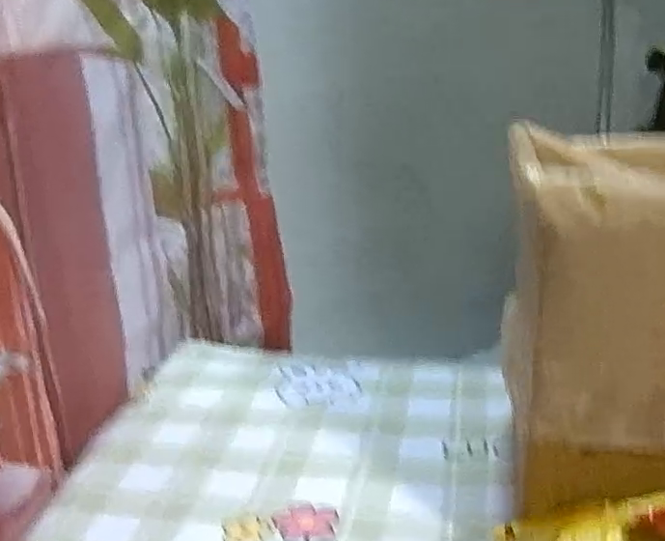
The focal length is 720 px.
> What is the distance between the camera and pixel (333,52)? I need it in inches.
51.8 in.
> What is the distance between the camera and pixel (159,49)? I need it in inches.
27.3 in.
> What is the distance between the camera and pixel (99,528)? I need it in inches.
17.5 in.
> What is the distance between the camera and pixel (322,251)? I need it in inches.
55.4 in.
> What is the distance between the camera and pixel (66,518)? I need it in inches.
17.9 in.
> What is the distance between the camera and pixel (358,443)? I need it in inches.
20.8 in.
